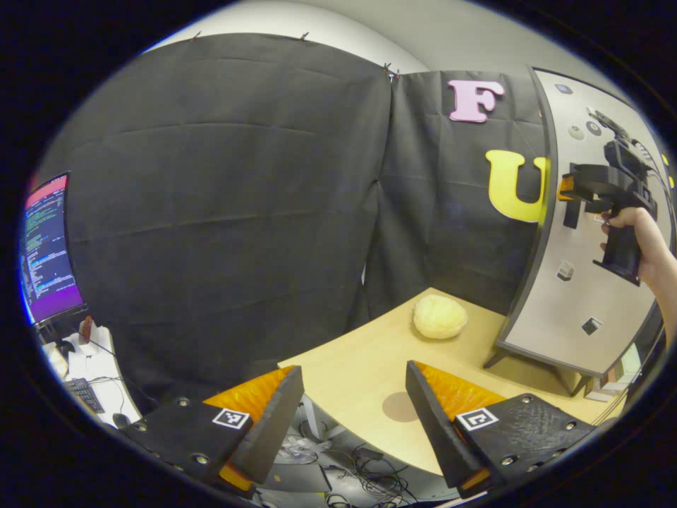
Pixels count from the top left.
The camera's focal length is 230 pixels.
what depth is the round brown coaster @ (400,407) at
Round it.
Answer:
Looks like 40 centimeters.
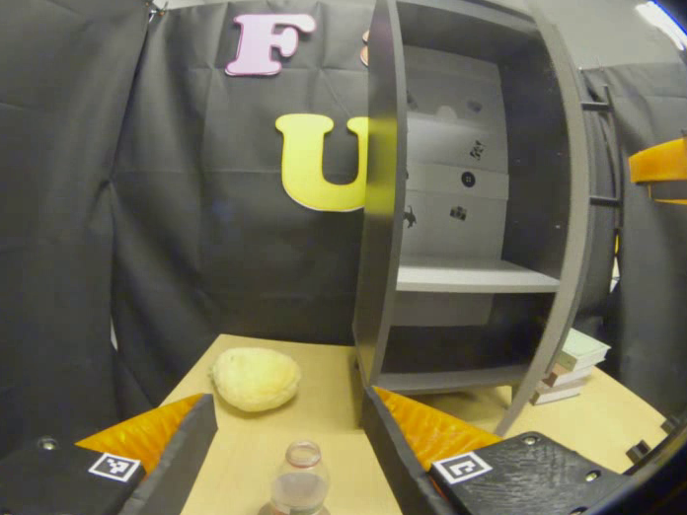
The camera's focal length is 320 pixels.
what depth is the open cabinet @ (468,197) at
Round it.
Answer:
Looks like 77 centimeters.
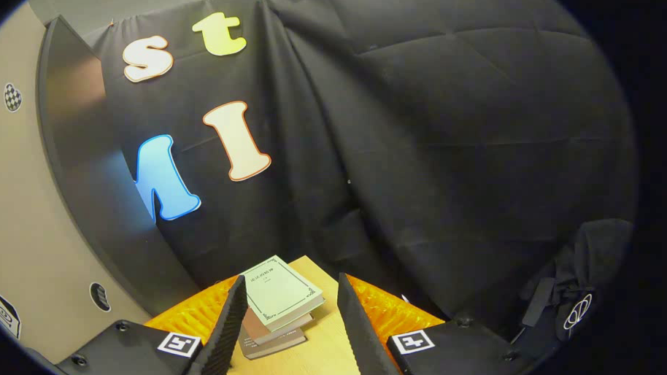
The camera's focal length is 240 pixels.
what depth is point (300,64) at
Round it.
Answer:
Looks like 74 centimeters.
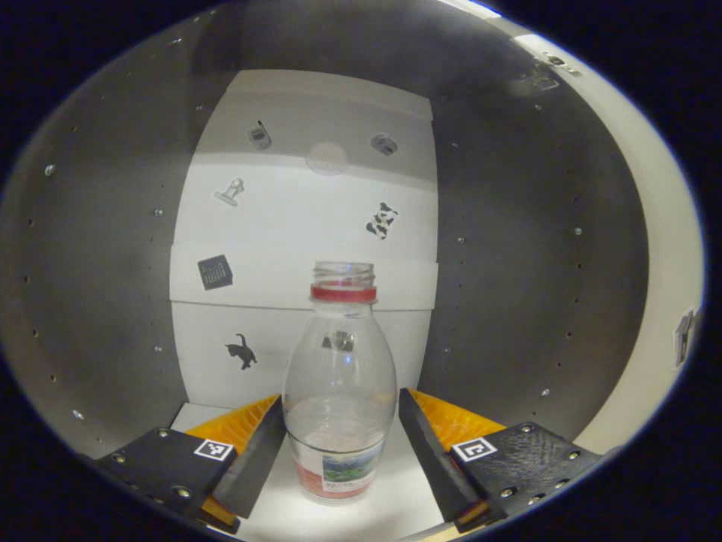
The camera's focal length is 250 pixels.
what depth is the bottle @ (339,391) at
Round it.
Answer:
Looks like 10 centimeters.
